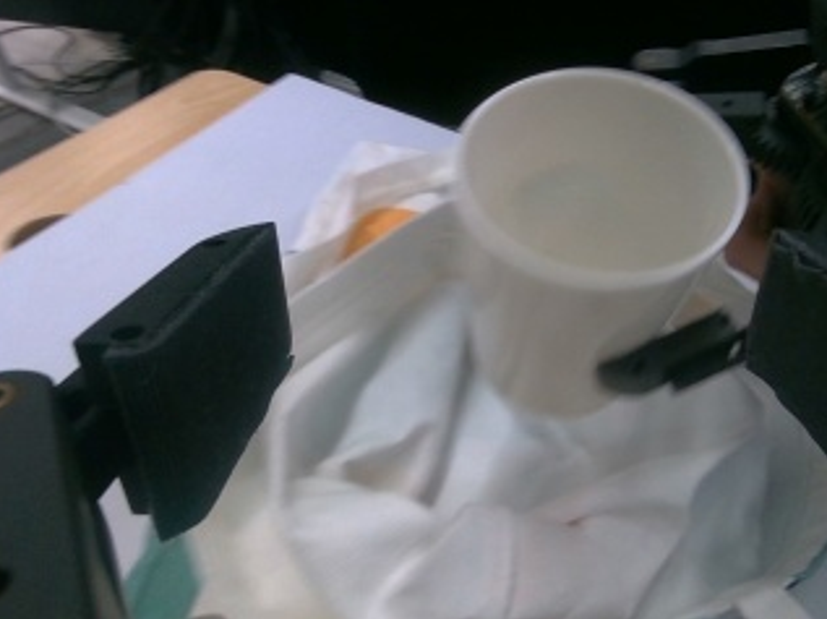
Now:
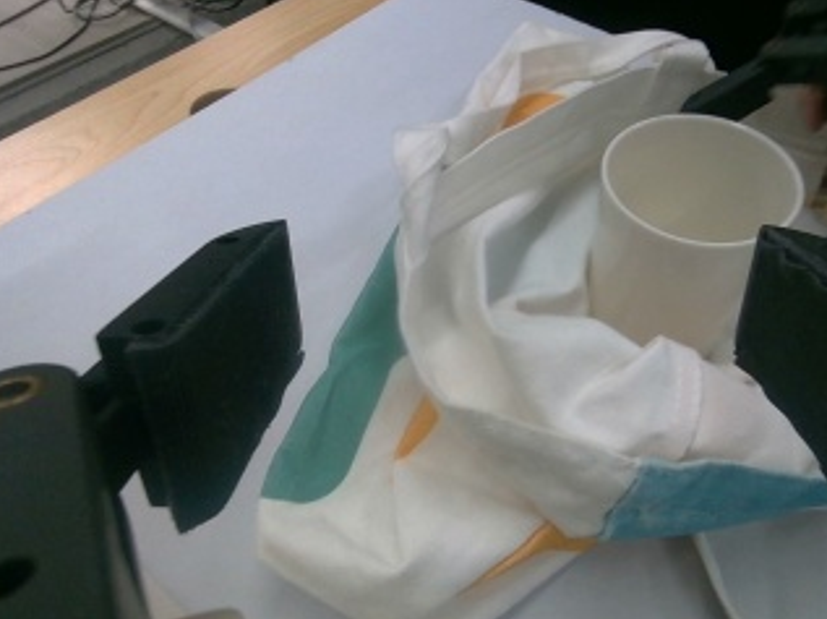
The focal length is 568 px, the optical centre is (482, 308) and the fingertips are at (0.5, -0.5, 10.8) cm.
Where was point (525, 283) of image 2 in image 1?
[353, 438]
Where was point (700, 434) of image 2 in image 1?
[515, 607]
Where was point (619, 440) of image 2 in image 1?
out of view
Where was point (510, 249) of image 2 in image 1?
[334, 401]
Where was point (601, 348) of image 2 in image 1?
[405, 529]
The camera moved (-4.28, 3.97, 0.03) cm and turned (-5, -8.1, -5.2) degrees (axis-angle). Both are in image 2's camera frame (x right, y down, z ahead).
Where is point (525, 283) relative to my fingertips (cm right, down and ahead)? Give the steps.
Same point in image 1: (353, 438)
Lens distortion: small
Corrected for the turn = (353, 438) rotated by (5, 8.1, 5.2) degrees = (428, 376)
Disparity in x = 428 - 525 = -97 px
Pixels from centre = 428 - 482 = -54 px
Depth = (focal length * move right - pixels from centre * move ahead) / disparity = (568 * (-4.28) - (-54) * 0.03) / (-97) = (-2431.04 - (-1.62)) / (-97) = -2429.42 / (-97) = 25.0 cm
Right of the camera = (x - centre x) * depth / focal length = (525 - 482) * 25.0 / 568 = 1.9 cm
Down from the camera = (y - centre y) * depth / focal length = (283 - 308) * 25.0 / 568 = -1.1 cm
Offset = (right, down, depth) - fingertips = (1.9, -1.1, 25.0) - (0.5, -0.5, 10.8) = (1.4, -0.6, 14.2) cm
Between the fingers? no
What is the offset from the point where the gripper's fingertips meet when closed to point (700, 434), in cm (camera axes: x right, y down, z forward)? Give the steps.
Same point in image 1: (515, 607)
Lens distortion: small
Corrected for the turn = (515, 607) rotated by (5, 8.1, 5.2) degrees = (569, 555)
Disparity in x = 569 - 700 = -131 px
Pixels from centre = 569 - 482 = 87 px
Depth = (focal length * move right - pixels from centre * move ahead) / disparity = (568 * (-4.28) - 87 * 0.03) / (-131) = (-2431.04 - 2.61) / (-131) = -2433.65 / (-131) = 18.6 cm
Right of the camera = (x - centre x) * depth / focal length = (700 - 482) * 18.6 / 568 = 7.1 cm
Down from the camera = (y - centre y) * depth / focal length = (434 - 308) * 18.6 / 568 = 4.1 cm
Offset = (right, down, depth) - fingertips = (7.1, 4.1, 18.6) - (0.5, -0.5, 10.8) = (6.6, 4.6, 7.8) cm
Between the fingers? no
